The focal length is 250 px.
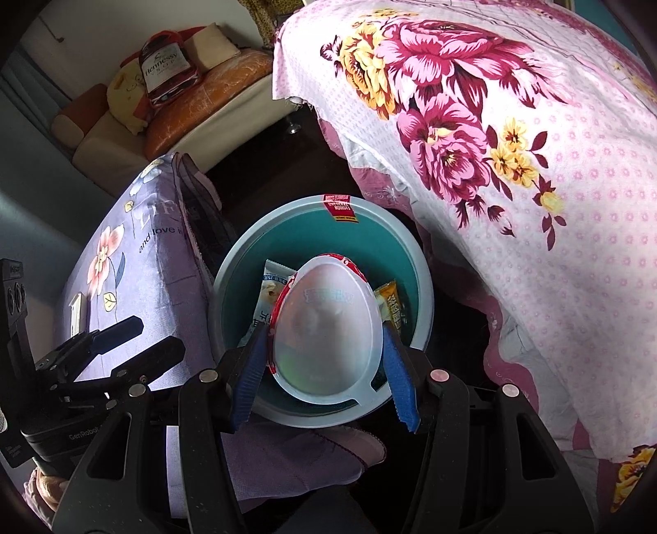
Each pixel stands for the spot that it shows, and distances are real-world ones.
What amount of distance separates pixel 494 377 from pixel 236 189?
1124 mm

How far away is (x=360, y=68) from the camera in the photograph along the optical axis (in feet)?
0.757

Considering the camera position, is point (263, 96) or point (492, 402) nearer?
point (492, 402)

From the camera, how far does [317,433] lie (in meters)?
0.213

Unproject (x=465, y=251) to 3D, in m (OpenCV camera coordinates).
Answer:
(0.156, -0.014, 0.250)

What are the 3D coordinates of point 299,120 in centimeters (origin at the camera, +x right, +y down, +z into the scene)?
(-11.9, -68.5, 106.3)

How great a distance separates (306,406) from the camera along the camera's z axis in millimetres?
217

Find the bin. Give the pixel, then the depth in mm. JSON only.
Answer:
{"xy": [288, 242], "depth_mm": 314}

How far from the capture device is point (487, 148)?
0.156 metres

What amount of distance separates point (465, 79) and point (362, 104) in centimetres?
17.5

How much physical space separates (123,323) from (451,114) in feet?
1.117

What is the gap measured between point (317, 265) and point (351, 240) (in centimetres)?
18.7

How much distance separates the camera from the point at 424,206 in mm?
319

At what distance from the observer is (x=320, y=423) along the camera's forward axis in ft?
0.588

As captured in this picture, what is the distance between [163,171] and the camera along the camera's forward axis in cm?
37.9

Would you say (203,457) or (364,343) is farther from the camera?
(364,343)

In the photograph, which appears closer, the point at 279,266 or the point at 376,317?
the point at 376,317

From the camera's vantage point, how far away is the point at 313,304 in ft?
0.404

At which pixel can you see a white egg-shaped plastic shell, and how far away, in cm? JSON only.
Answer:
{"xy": [325, 329], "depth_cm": 12.1}
